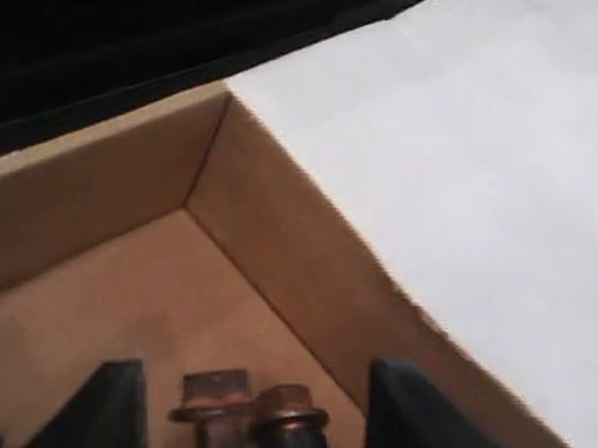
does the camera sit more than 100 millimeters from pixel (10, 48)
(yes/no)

yes

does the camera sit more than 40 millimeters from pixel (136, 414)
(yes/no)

yes

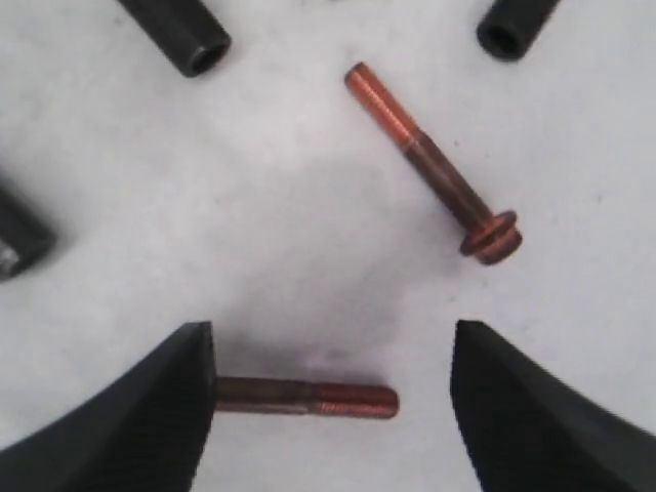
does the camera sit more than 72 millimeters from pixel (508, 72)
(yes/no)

yes

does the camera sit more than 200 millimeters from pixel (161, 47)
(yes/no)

no

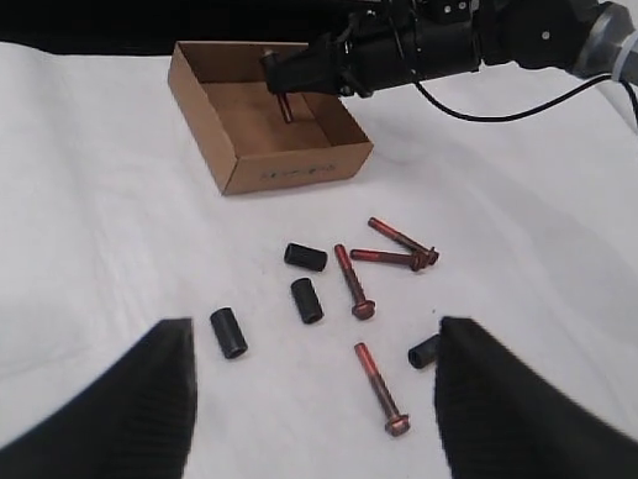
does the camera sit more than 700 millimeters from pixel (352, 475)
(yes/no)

no

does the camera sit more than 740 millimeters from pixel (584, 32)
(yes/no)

no

